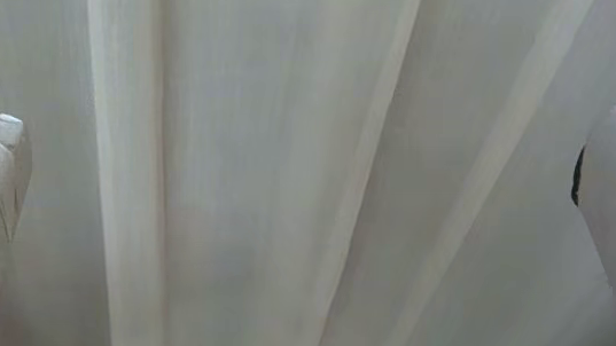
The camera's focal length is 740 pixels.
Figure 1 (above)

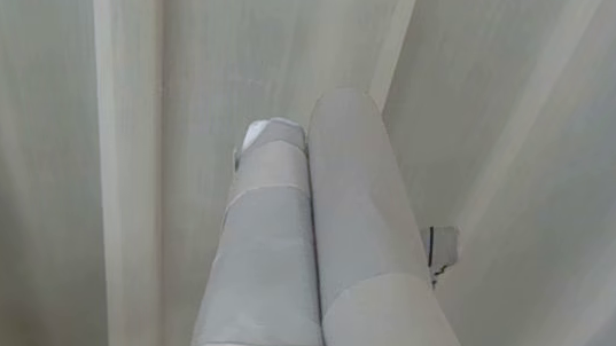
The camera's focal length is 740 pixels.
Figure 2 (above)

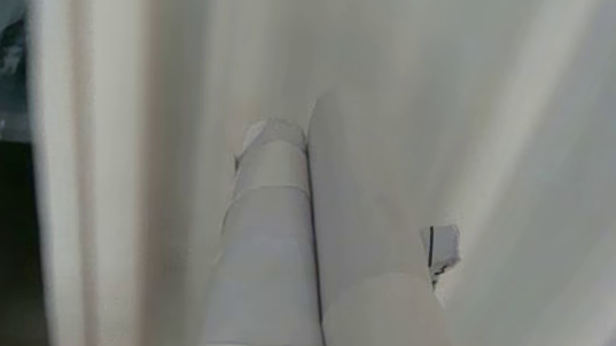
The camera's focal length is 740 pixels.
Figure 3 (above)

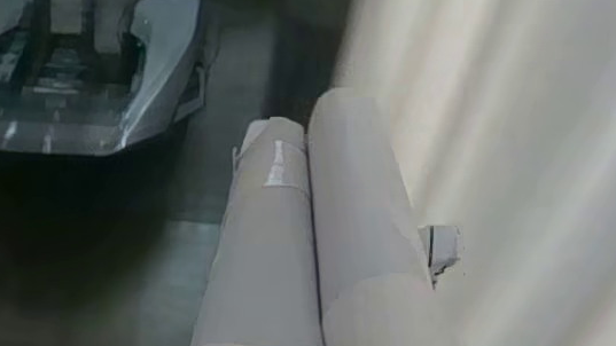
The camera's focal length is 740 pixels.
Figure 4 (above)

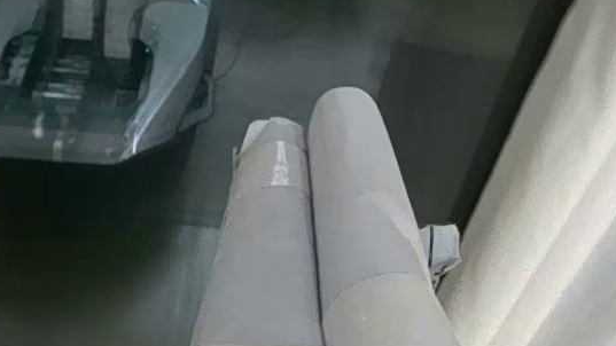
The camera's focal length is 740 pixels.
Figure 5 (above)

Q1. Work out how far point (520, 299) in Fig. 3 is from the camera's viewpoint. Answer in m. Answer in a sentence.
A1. Point (520, 299) in Fig. 3 appears at a camera distance of 0.734 m.

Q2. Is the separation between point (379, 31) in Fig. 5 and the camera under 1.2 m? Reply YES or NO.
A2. YES.

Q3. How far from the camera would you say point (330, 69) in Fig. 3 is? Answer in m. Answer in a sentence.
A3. The estimated depth of point (330, 69) in Fig. 3 from the camera is 0.537 m.

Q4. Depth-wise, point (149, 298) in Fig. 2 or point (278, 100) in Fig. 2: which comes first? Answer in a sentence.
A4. Of point (278, 100) in Fig. 2 and point (149, 298) in Fig. 2, the one nearer the lens is point (278, 100) in Fig. 2.

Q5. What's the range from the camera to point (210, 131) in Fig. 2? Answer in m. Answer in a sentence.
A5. Along the camera's viewing axis, point (210, 131) in Fig. 2 is 0.609 m out.

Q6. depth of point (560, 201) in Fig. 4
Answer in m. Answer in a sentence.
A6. Point (560, 201) in Fig. 4 appears at a camera distance of 0.628 m.

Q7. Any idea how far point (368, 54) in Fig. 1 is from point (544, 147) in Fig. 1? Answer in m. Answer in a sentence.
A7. Point (368, 54) in Fig. 1 and point (544, 147) in Fig. 1 are 0.298 m apart.

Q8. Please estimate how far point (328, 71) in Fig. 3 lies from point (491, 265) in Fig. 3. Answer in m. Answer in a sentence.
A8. The vector from point (328, 71) in Fig. 3 to point (491, 265) in Fig. 3 has a length of 0.286 m.

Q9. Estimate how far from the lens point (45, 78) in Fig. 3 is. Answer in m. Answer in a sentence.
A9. From the lens, point (45, 78) in Fig. 3 is about 0.452 m away.

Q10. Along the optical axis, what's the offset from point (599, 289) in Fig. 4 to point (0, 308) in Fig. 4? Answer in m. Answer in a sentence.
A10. Behind point (599, 289) in Fig. 4, at a greater camera distance, sits point (0, 308) in Fig. 4, by 0.320 m.

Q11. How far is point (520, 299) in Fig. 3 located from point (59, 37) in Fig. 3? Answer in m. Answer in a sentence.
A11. Measured in 3D, the distance from point (520, 299) in Fig. 3 to point (59, 37) in Fig. 3 is 0.506 m.

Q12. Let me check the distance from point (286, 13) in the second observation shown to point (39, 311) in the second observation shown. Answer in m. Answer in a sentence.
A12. The vector from point (286, 13) in the second observation shown to point (39, 311) in the second observation shown has a length of 0.476 m.

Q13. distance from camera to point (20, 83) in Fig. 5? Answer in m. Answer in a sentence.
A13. Along the camera's viewing axis, point (20, 83) in Fig. 5 is 0.686 m out.

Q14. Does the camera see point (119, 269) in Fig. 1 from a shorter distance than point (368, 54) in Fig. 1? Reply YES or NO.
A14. NO.

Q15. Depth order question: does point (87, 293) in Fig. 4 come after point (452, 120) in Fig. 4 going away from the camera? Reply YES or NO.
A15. YES.

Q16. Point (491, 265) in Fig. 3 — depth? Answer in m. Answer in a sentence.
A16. Point (491, 265) in Fig. 3 appears at a camera distance of 0.714 m.

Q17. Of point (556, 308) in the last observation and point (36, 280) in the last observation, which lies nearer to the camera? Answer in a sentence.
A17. Of point (556, 308) in the last observation and point (36, 280) in the last observation, nearest the camera position is point (556, 308) in the last observation.

